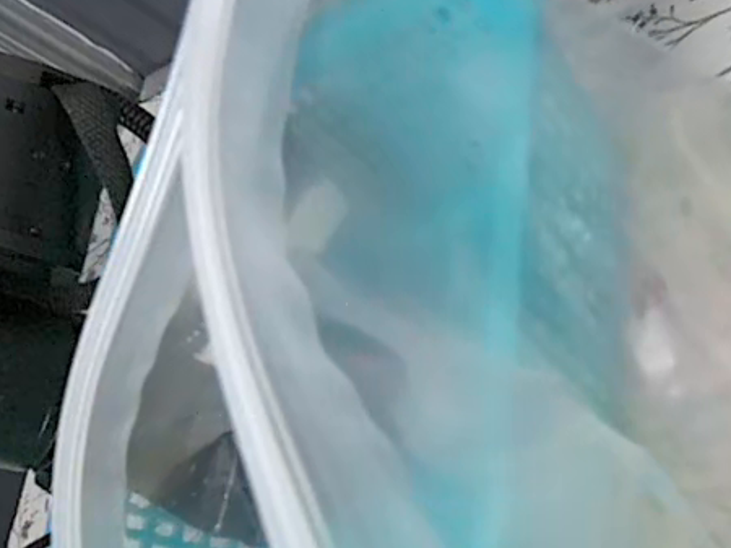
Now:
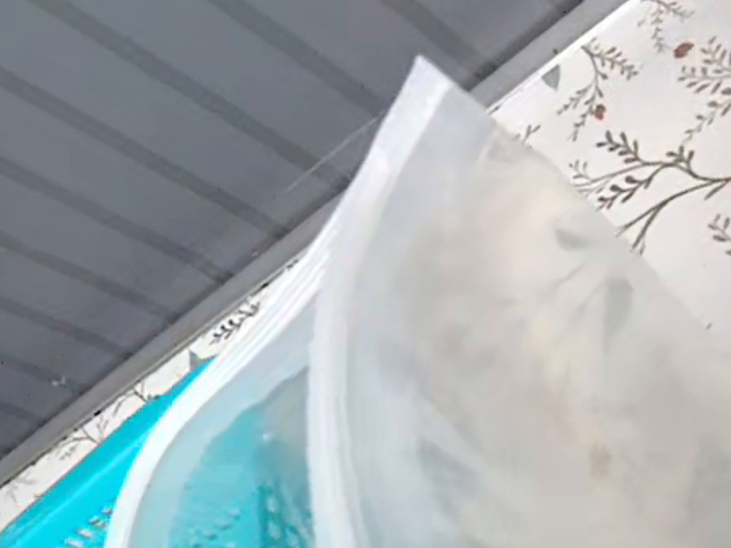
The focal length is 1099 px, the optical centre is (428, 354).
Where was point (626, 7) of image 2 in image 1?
out of view
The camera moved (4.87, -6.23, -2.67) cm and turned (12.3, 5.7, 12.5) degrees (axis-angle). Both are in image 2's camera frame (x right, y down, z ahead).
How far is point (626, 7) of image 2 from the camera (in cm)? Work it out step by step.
In image 1: out of view, so can't triangulate
Depth by eye ≈ 49.4 cm
